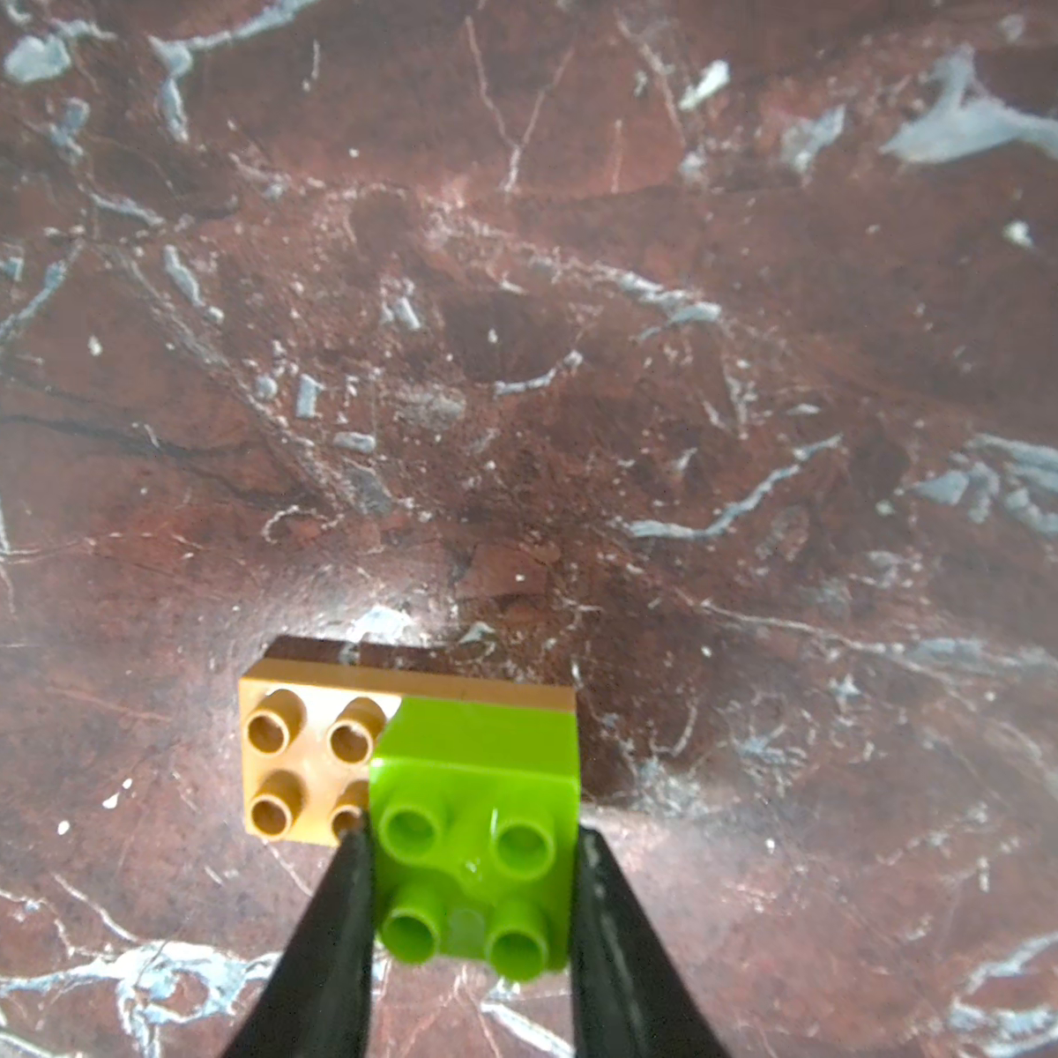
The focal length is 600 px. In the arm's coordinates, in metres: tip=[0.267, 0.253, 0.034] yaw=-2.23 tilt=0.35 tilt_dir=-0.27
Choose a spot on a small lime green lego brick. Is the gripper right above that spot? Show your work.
Small lime green lego brick: pixel (473, 769)
Where the gripper would land: (471, 858)
Offset right in the image ≈ 0.002 m
Offset up in the image ≈ 0.018 m
Image right, in the arm's axes = (cos(yaw), sin(yaw)) = (cos(-2.23), sin(-2.23)) = (-0.612, -0.790)
Image up, in the arm's axes = (-sin(yaw), cos(yaw)) = (0.790, -0.612)
Move = offset right × image right + offset up × image up = 0.002 × (-0.612, -0.790) + 0.018 × (0.790, -0.612) = (0.013, -0.013) m
Target = tip + move = (0.267, 0.253) + (0.013, -0.013) = (0.280, 0.240) m
Distance to move = √(0.013² + (-0.013)²) = 0.018 m
Lined up (within 0.02 m)? 0.018 < 0.02, so yes
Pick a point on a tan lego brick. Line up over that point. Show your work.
Tan lego brick: pixel (315, 711)
Where the gripper would land: (471, 858)
Offset right in the image ≈ -0.031 m
Offset up in the image ≈ 0.015 m
Image right, in the arm's axes = (cos(yaw), sin(yaw)) = (cos(-2.23), sin(-2.23)) = (-0.612, -0.790)
Image up, in the arm's axes = (-sin(yaw), cos(yaw)) = (0.790, -0.612)
Move = offset right × image right + offset up × image up = -0.031 × (-0.612, -0.790) + 0.015 × (0.790, -0.612) = (0.031, 0.015) m
Target = tip + move = (0.267, 0.253) + (0.031, 0.015) = (0.298, 0.268) m
Distance to move = √(0.031² + 0.015²) = 0.034 m
Already lined up (within 0.02 m)? 0.034 ≥ 0.02, so no
